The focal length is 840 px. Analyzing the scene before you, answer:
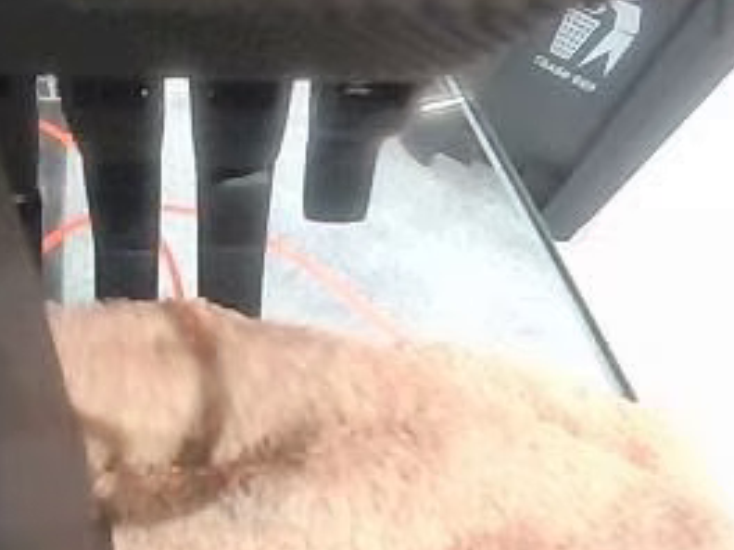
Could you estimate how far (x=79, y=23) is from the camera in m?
0.06

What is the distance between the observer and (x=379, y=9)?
0.06 metres

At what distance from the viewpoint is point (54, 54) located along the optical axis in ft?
0.20

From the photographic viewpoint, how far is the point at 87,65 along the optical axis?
64 millimetres

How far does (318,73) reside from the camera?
0.238 feet

